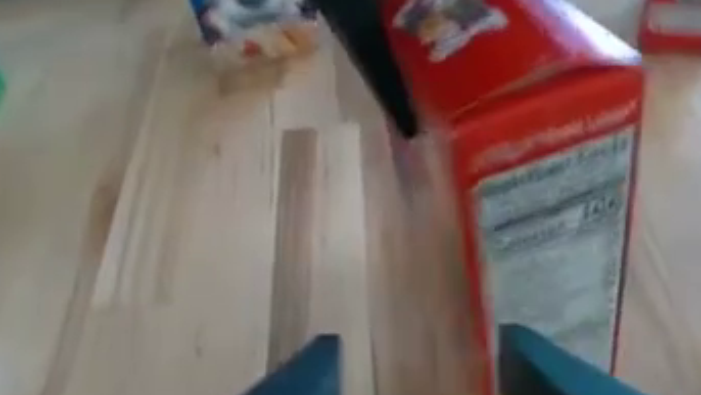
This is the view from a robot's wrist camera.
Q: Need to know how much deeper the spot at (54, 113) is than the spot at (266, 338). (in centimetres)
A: 14.2 cm.
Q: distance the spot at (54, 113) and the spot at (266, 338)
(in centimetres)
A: 23.7 cm.
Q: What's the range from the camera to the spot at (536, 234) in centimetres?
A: 15.0 cm.
